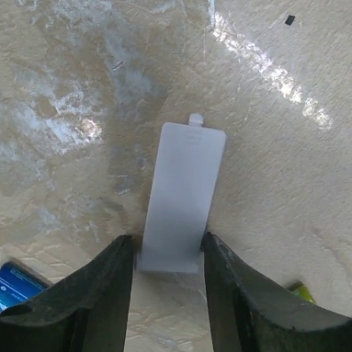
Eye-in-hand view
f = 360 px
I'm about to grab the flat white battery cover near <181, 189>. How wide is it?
0.9 inches
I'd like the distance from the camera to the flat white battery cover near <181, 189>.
5.5 inches
